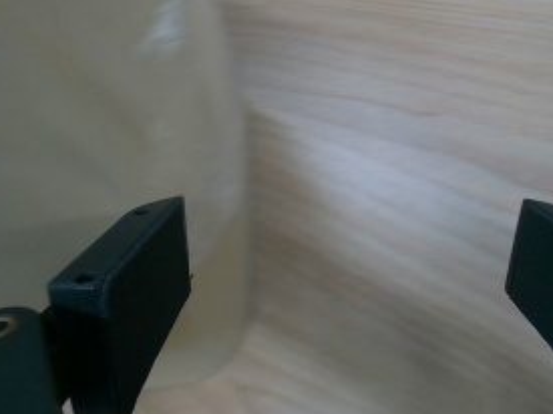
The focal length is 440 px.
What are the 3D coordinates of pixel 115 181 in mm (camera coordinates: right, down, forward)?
(-77, -12, 215)

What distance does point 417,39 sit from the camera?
192mm

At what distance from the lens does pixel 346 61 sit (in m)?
0.20

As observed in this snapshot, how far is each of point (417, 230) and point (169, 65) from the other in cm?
13.9

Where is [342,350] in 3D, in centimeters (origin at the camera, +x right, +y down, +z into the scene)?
(2.3, 5.0, 15.1)

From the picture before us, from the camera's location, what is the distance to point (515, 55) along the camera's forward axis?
0.17 meters

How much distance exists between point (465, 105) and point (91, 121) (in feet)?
0.55

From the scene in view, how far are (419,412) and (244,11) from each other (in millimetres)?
213

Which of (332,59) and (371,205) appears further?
(332,59)

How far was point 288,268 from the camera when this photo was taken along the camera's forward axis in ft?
0.56

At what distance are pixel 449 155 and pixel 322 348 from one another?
87mm

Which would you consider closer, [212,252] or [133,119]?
[212,252]

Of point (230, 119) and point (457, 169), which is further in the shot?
point (230, 119)

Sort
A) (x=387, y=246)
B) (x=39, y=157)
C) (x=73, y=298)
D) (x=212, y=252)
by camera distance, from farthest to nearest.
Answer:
1. (x=39, y=157)
2. (x=212, y=252)
3. (x=387, y=246)
4. (x=73, y=298)

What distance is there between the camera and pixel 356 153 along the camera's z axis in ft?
0.59

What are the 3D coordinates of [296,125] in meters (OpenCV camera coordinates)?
(0.009, -0.037, 0.197)

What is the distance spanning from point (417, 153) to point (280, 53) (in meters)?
0.09

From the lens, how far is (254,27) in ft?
0.77

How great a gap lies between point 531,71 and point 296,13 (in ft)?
0.39

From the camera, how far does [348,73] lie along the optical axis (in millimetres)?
198

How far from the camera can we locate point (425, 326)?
144 mm

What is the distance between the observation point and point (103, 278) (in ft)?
0.22

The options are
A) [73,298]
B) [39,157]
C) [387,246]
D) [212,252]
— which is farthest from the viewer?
[39,157]
